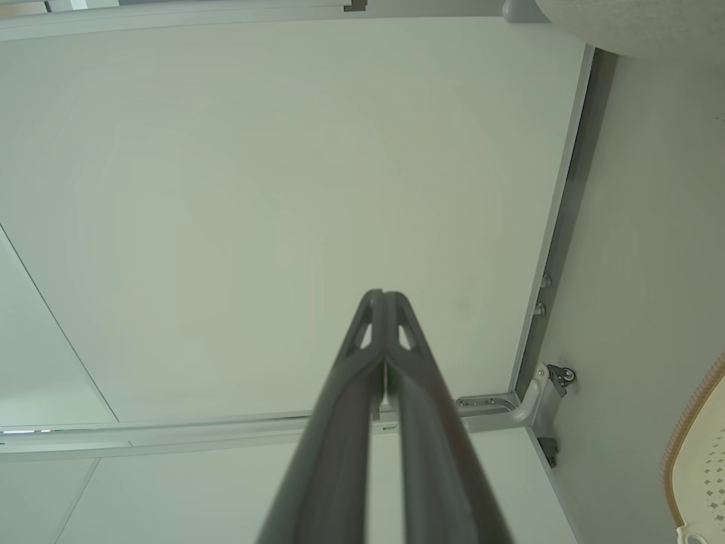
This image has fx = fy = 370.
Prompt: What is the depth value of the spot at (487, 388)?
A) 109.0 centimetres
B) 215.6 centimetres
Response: A

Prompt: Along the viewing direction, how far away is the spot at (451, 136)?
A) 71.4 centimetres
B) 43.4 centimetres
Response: A

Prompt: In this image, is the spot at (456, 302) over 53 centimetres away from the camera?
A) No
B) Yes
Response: B

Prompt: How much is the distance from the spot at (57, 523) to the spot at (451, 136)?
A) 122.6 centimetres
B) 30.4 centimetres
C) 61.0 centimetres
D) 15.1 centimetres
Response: A

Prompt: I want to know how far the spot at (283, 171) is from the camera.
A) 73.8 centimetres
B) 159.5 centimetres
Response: A

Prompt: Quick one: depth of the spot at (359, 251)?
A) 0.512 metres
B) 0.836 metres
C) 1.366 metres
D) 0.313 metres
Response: B

